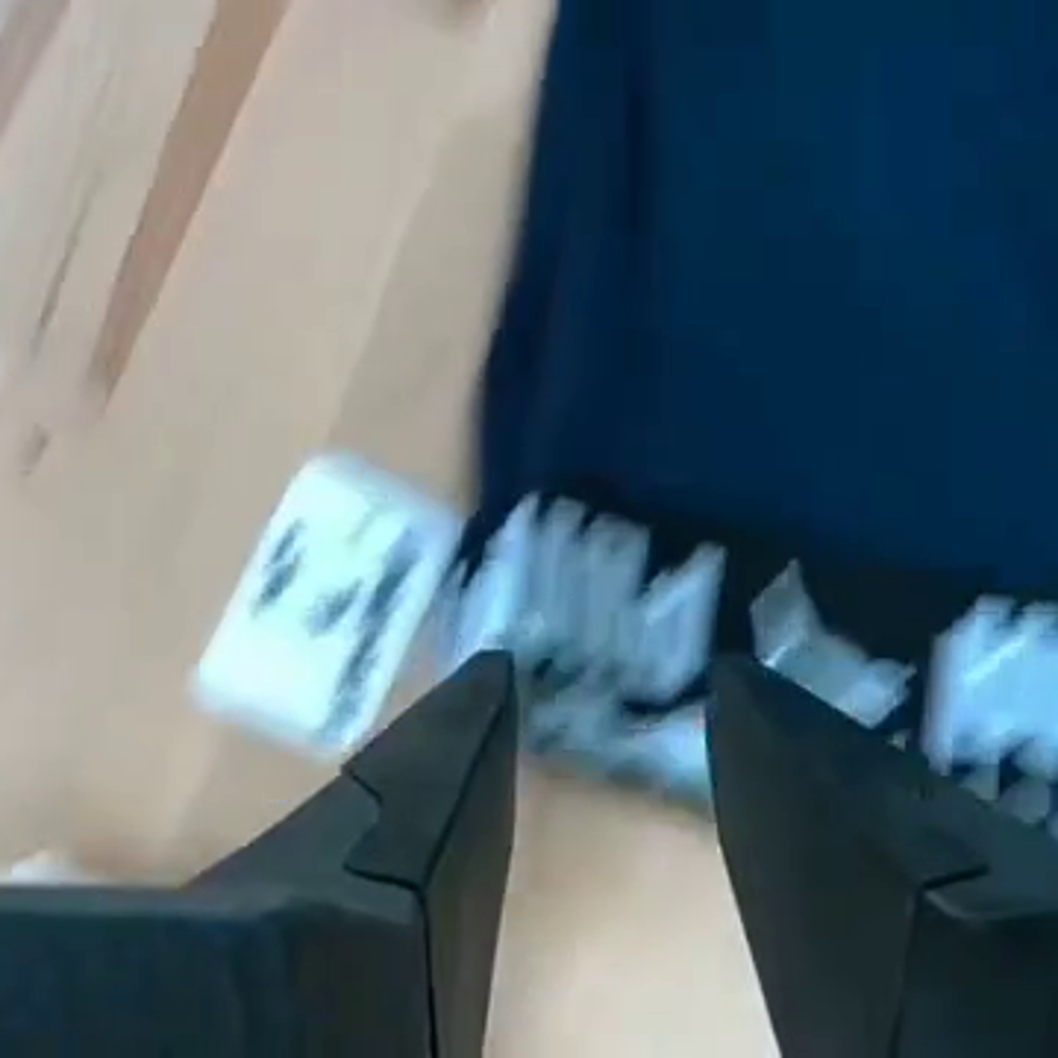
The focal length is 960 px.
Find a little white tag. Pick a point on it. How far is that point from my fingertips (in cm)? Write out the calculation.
Where the fingertips would meet: at (624, 704), depth ≈ 11.0 cm
Little white tag: at (336, 589), depth ≈ 19.4 cm
Ahead = object depth − fingertip depth = 19.4 − 11.0 = 8.4 cm
Right of the fingertips ≈ -5.1 cm
Down from the fingertips ≈ -0.9 cm
Total distance = √(ahead² + right² + down²) = √(8.4² + (-5.1)² + (-0.9)²) = 9.9 cm
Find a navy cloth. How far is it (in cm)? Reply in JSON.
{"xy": [944, 248], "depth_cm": 21.8}
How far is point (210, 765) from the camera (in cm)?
18.4
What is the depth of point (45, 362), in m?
0.196
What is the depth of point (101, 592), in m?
0.188
